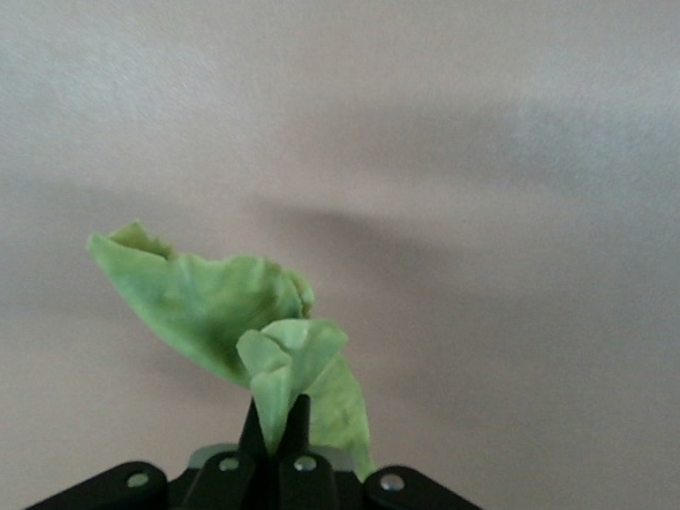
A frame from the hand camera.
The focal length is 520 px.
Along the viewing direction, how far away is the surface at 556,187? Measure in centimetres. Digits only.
25.6
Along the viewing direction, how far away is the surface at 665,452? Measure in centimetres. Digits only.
29.9
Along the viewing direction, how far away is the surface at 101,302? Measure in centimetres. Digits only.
26.2
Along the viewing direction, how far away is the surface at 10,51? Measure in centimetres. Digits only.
22.8
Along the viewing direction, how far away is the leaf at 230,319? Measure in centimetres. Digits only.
15.3
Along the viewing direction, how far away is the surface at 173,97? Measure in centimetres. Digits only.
23.7
